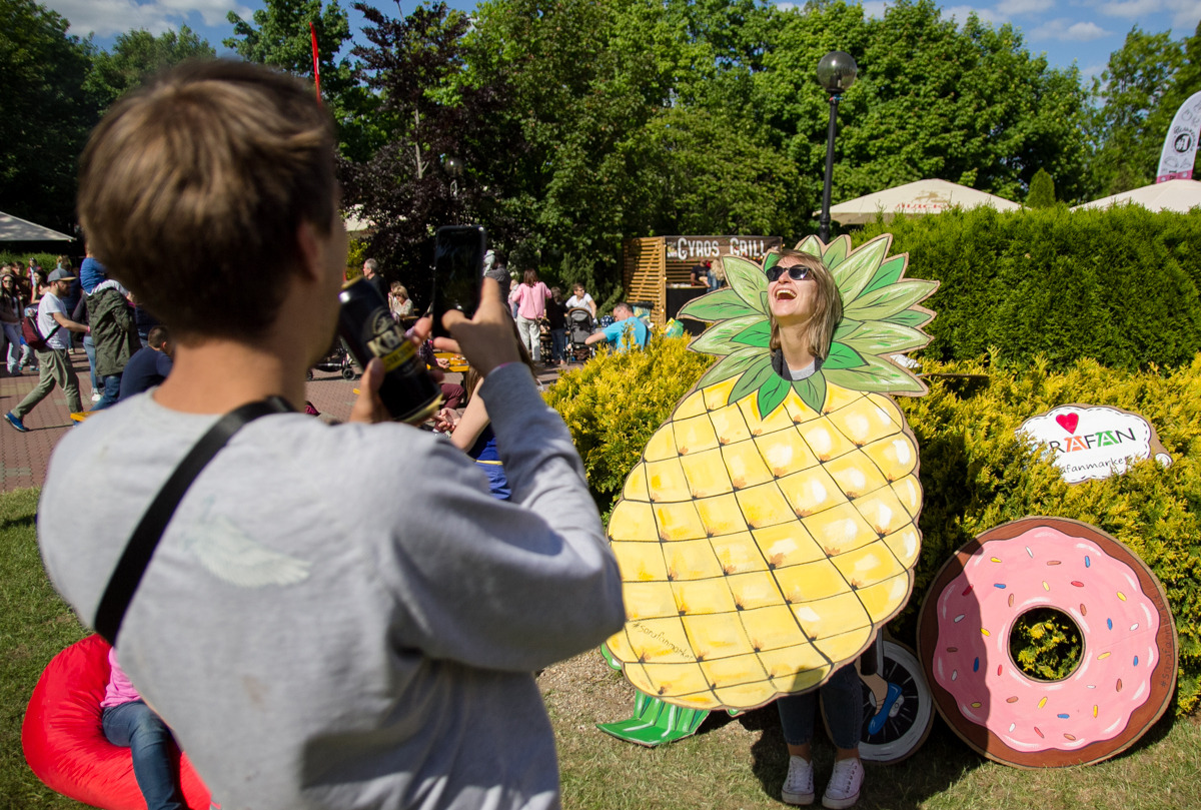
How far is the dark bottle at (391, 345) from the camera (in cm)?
102.2
